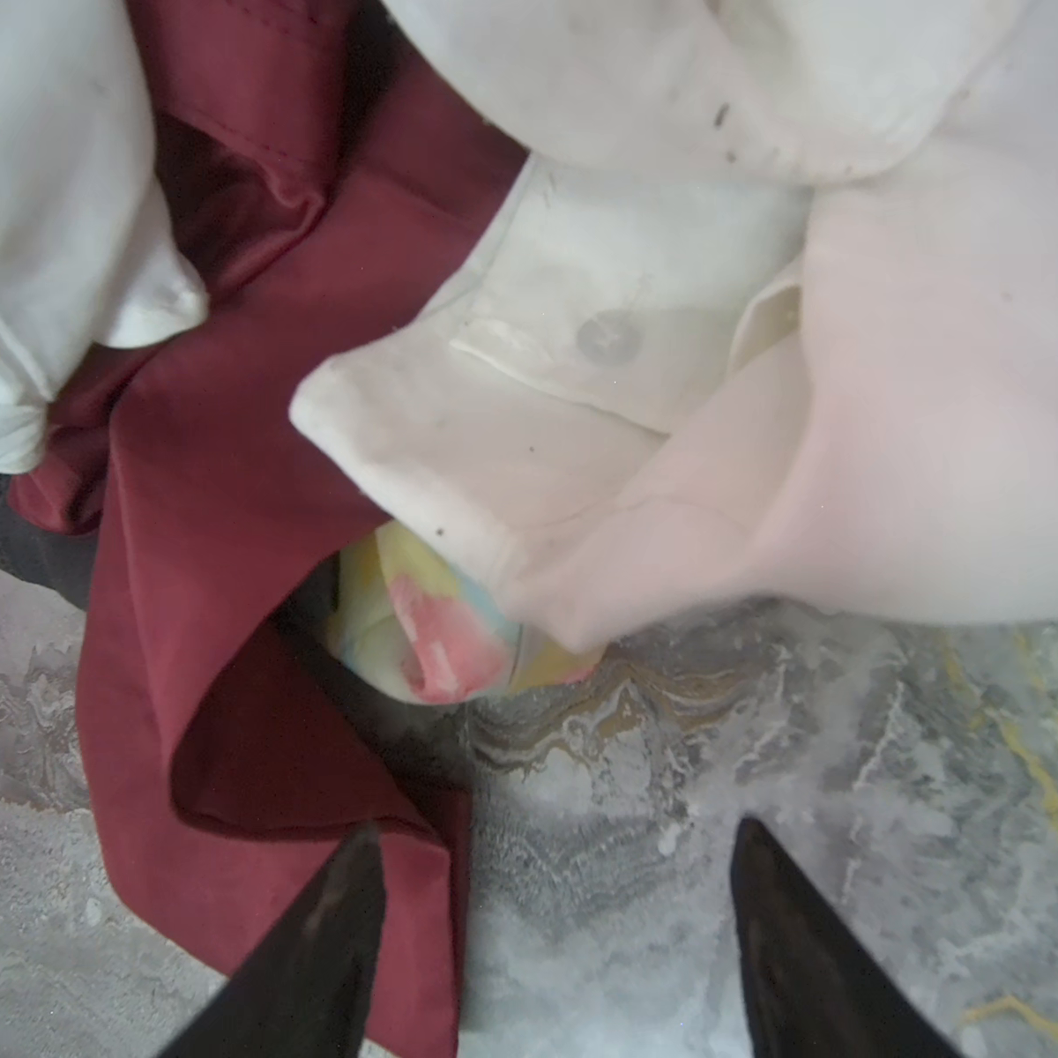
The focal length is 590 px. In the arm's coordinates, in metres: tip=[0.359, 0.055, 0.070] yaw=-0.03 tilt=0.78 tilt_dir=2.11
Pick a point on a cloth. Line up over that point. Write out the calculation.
Cloth: at (425, 631)
Where the gripper would land: (652, 774)
Gap right in the picture ≈ -0.030 m
Gap up in the picture ≈ 0.032 m
Picture right, in the arm's axes = (cos(yaw), sin(yaw)) = (cos(-0.03), sin(-0.03)) = (1.000, -0.030)
Picture up, in the arm's axes = (-sin(yaw), cos(yaw)) = (0.030, 1.000)
Move = gap right * picture right + gap up * picture up = -0.030 * (1.000, -0.030) + 0.032 * (0.030, 1.000) = (-0.029, 0.033) m
Goal = tip + move = (0.359, 0.055) + (-0.029, 0.033) = (0.330, 0.088) m
Length of the move = sqrt((-0.029)^2 + 0.033^2) = 0.044 m
Lined up before moving (within 0.02 m)? 0.044 >= 0.02, so no
